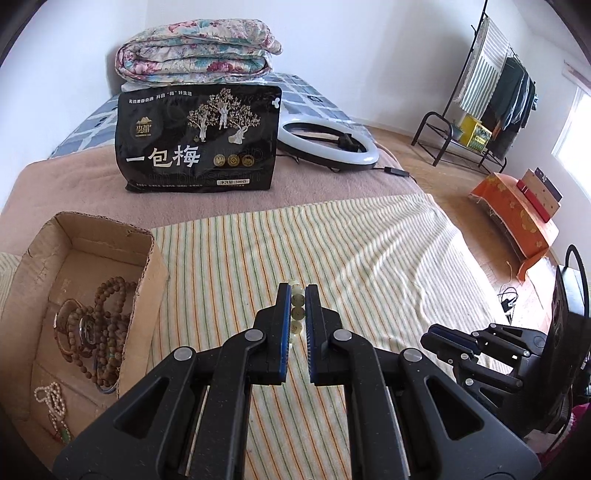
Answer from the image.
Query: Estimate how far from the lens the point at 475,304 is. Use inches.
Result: 10.5in.
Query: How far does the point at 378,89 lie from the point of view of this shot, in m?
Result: 1.467m.
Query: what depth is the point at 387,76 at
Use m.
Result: 1.380m.
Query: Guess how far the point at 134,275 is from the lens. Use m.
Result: 0.194m.
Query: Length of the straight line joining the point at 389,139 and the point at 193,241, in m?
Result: 1.779m.
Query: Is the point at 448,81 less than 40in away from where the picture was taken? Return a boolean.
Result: False
